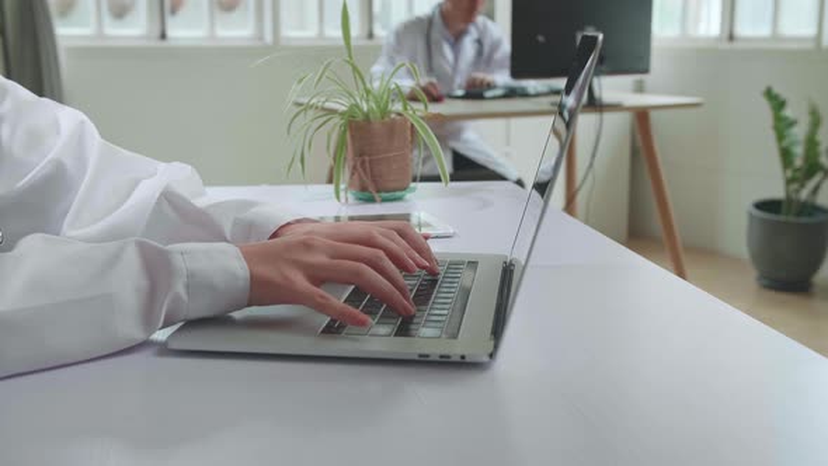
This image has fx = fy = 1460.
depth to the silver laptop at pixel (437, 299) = 112.3 cm
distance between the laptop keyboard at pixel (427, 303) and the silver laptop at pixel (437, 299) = 1.1 cm
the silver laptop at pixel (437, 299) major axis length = 39.6 cm
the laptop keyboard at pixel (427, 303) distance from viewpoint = 111.6 cm
